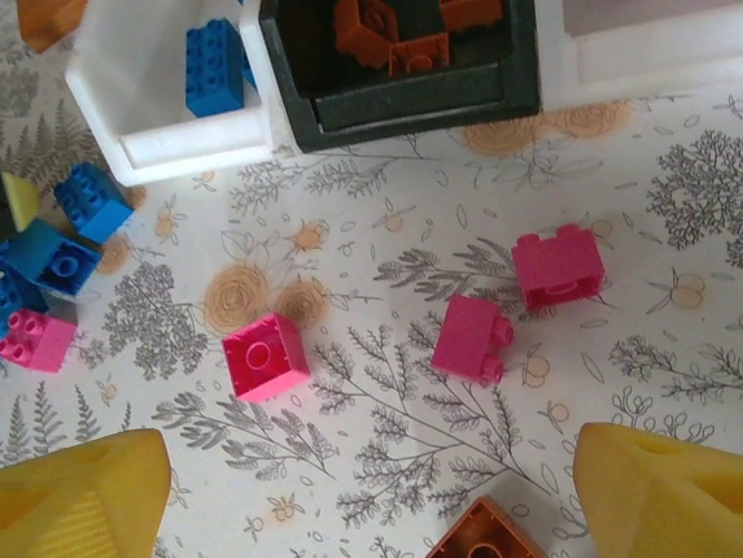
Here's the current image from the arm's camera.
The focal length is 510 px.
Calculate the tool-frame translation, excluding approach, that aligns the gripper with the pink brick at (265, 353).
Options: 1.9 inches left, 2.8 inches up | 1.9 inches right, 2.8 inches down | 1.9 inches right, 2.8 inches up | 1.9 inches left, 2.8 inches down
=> 1.9 inches left, 2.8 inches down
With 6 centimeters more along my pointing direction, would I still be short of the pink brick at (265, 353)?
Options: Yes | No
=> Yes
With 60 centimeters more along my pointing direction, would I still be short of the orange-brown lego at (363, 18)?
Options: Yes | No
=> No
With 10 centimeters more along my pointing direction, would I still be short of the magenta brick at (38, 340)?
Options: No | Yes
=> Yes
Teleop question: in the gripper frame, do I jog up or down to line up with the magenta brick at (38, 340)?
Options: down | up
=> down
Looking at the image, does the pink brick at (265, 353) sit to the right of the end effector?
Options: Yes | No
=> No
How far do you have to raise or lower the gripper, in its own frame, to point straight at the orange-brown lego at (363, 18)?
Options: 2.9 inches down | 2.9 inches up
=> 2.9 inches up
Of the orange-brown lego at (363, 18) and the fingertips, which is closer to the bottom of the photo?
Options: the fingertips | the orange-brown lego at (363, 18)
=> the fingertips
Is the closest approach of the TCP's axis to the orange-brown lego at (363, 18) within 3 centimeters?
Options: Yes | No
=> No
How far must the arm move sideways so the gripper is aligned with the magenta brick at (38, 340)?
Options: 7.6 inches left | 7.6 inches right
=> 7.6 inches left
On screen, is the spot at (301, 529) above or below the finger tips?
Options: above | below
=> below
